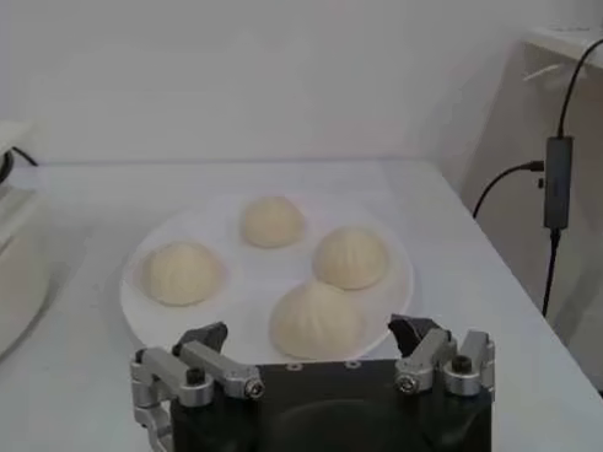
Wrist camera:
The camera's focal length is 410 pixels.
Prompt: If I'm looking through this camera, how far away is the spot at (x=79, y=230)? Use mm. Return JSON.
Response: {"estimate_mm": 546}

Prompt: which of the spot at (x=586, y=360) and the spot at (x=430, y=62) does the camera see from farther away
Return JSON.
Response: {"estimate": "spot at (x=586, y=360)"}

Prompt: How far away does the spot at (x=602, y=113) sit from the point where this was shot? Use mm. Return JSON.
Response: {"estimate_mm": 611}

